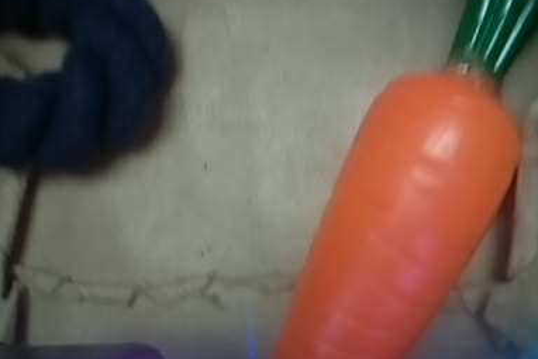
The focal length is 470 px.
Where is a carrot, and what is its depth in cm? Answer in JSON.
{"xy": [433, 159], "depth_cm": 7.3}
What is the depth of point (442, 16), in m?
0.094
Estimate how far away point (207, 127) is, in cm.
9.5
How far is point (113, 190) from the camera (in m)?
0.095
